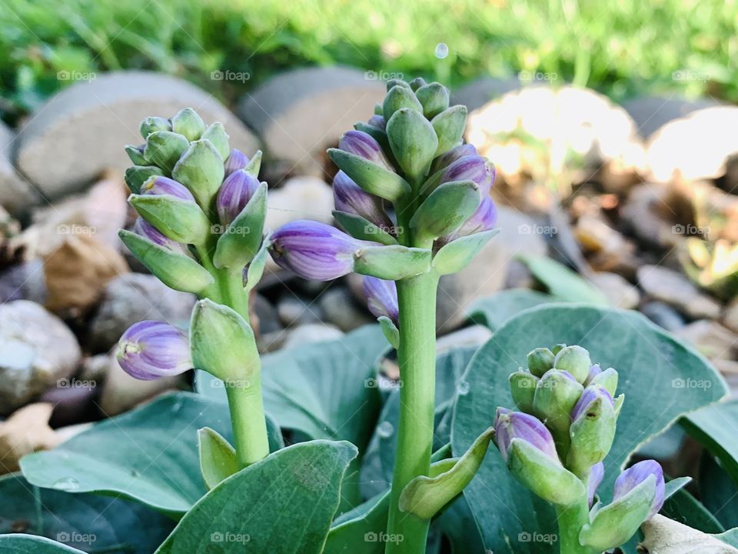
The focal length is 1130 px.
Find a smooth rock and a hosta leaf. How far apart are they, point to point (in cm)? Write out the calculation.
Smooth rock: at (108, 126), depth ≈ 59.7 cm
Hosta leaf: at (138, 455), depth ≈ 32.5 cm
Offset across the image ≈ 14.9 cm
Depth offset = 59.7 - 32.5 = 27.2 cm
Total distance = sqrt(offset across the image^2 + depth offset^2) = sqrt(14.9^2 + 27.2^2) = 31.0 cm
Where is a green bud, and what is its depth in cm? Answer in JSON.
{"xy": [168, 264], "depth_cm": 22.5}
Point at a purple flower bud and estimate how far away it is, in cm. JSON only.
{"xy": [314, 250], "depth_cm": 22.7}
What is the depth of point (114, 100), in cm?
58.6
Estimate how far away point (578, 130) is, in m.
0.675
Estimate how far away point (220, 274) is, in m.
0.234
